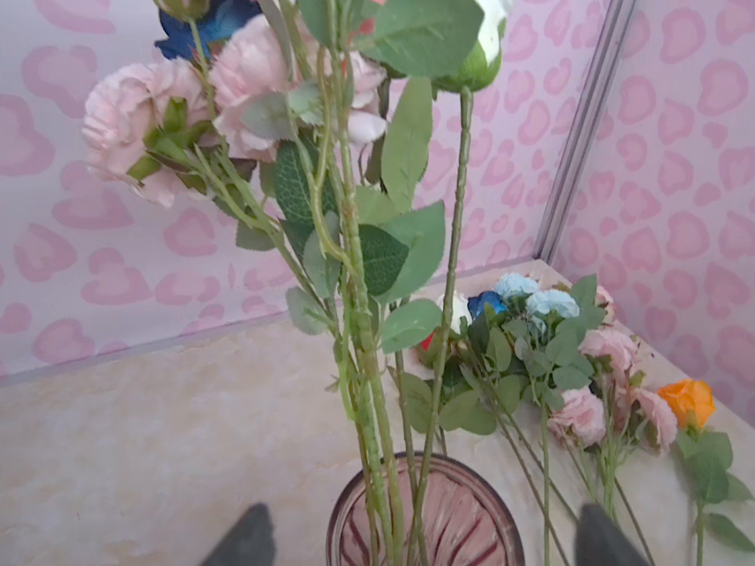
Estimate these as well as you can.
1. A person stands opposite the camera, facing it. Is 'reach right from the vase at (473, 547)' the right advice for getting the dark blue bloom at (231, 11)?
yes
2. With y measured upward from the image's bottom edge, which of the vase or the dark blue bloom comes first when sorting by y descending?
the dark blue bloom
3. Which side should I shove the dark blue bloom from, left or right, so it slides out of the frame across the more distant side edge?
left
